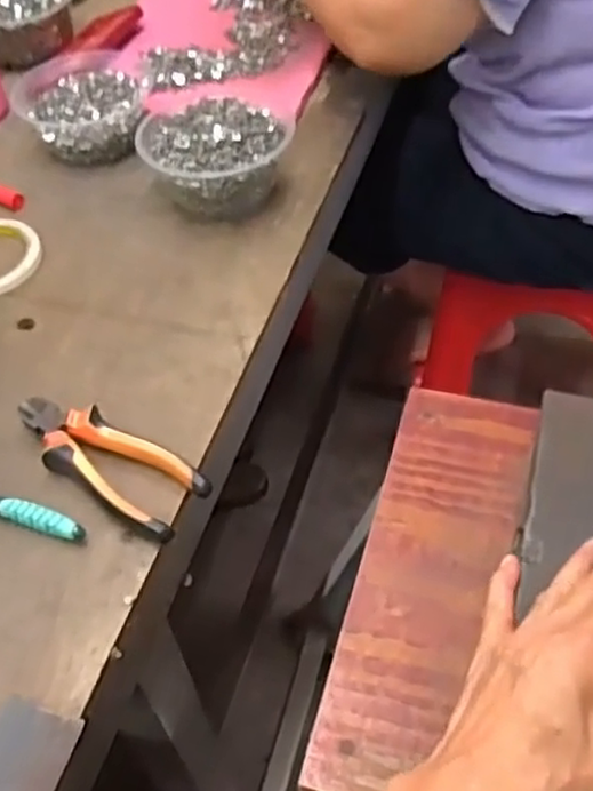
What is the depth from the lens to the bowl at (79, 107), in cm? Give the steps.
Edges: (11, 107), (144, 107)
True span across the line of sight: about 13.4 cm
Span in the image = 144 - 11 = 133 px
Focal length: about 800 px
Depth = focal length * true span / span in the image = 800 * 13.4 / 133 = 80.6 cm
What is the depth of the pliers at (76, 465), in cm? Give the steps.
Edges: (19, 405), (211, 490)
True span across the line of sight: about 14.2 cm
Span in the image = sqrt((211 - 19)^2 + (490 - 405)^2) = 210 px
Depth = focal length * true span / span in the image = 800 * 14.2 / 210 = 54.1 cm
